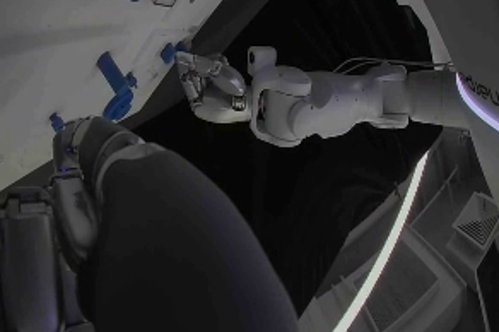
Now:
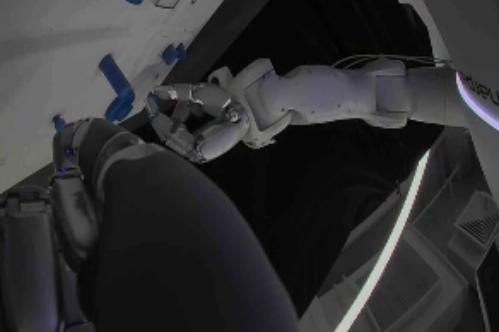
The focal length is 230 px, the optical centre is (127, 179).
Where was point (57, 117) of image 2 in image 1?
[54, 115]
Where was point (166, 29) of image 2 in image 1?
[165, 28]
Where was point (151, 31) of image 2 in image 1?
[149, 29]
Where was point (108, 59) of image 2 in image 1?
[106, 56]
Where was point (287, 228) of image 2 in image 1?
[286, 228]
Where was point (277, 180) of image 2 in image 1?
[276, 180]
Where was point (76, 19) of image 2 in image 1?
[73, 16]
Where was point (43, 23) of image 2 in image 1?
[40, 19]
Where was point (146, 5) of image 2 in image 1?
[144, 3]
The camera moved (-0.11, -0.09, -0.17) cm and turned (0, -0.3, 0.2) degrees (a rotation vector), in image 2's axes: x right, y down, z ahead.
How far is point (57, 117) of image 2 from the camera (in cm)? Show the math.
Same point in image 1: (54, 115)
Lens distortion: too large to triangulate
Depth by eye ≈ 23.8 cm
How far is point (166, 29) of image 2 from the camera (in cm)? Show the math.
Same point in image 1: (165, 28)
Lens distortion: too large to triangulate
Depth by eye ≈ 28.9 cm
